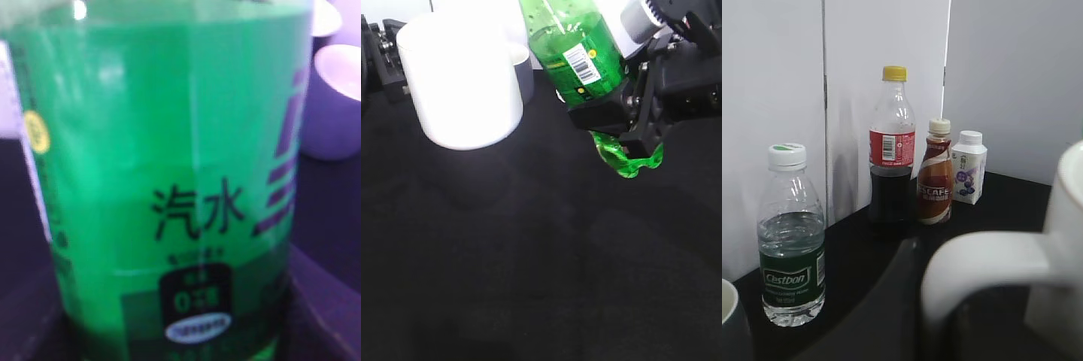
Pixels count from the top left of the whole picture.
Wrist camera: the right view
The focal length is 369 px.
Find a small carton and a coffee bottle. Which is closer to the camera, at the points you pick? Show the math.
Small carton: at (968, 167), depth: about 66.0 cm
Coffee bottle: at (936, 177), depth: about 56.2 cm
Comparison: 56.2 < 66.0
Closer to the camera: coffee bottle
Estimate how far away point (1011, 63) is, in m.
0.80
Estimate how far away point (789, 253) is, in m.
0.33
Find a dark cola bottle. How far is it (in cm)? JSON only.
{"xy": [892, 150], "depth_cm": 48.6}
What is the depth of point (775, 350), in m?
0.33
